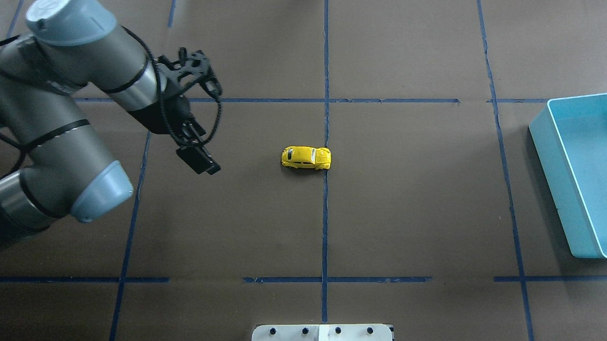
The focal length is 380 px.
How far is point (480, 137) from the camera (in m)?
0.863
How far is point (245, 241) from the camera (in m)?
0.783
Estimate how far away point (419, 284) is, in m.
0.757
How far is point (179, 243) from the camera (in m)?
0.782
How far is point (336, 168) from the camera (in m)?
0.835
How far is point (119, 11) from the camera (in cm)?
98.2
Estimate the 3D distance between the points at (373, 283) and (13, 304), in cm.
69.9
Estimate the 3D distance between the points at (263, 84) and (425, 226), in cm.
49.3
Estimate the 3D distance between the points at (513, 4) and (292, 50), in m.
0.594
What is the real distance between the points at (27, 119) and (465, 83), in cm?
83.4
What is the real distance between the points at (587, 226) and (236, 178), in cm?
70.4
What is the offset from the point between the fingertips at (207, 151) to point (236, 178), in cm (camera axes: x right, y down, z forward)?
1.6, 6.0, 14.5
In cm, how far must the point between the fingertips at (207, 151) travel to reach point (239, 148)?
17.2
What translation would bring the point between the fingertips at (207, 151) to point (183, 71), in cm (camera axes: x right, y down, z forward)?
1.3, -11.6, -14.0
